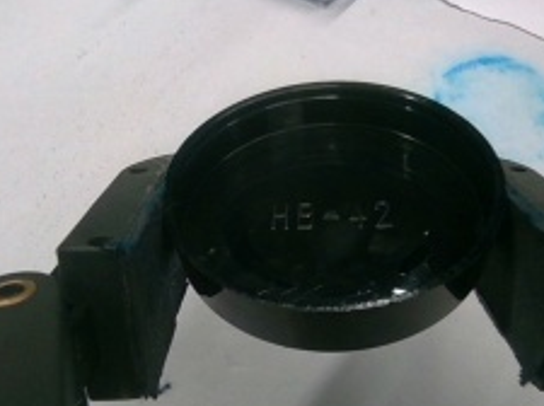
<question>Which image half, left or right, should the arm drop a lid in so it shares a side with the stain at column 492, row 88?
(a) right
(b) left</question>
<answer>a</answer>
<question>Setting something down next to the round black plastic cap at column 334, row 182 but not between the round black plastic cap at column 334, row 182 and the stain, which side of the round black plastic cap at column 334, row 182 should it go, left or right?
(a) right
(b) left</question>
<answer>b</answer>
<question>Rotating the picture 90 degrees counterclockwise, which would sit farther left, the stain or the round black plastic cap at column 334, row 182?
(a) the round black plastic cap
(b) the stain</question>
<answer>b</answer>
